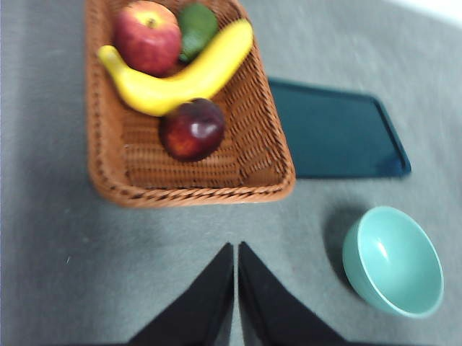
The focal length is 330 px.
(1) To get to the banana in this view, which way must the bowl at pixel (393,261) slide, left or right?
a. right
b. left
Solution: b. left
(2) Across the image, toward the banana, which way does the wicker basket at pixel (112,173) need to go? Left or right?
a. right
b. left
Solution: a. right
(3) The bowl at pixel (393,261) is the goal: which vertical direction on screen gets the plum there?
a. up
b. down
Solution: b. down
